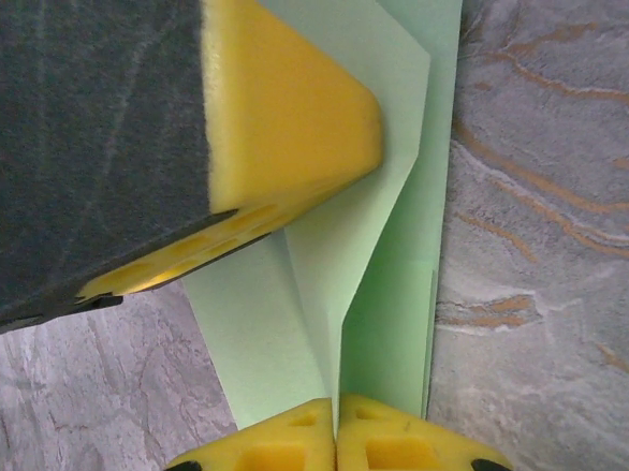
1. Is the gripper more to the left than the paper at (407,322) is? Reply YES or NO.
YES
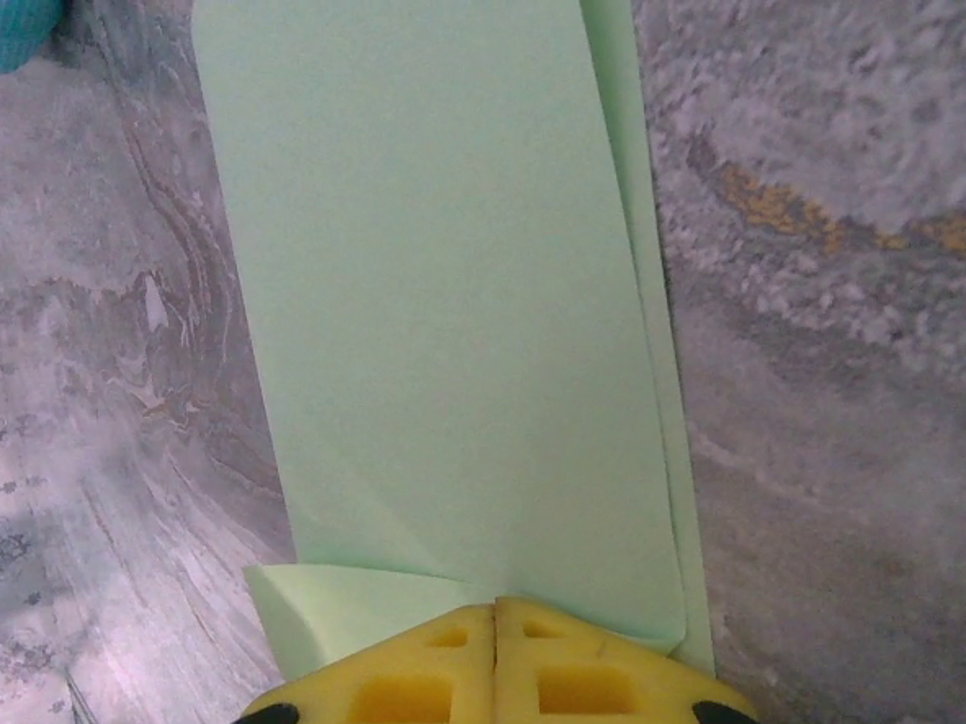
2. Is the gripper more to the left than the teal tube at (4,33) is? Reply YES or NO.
NO
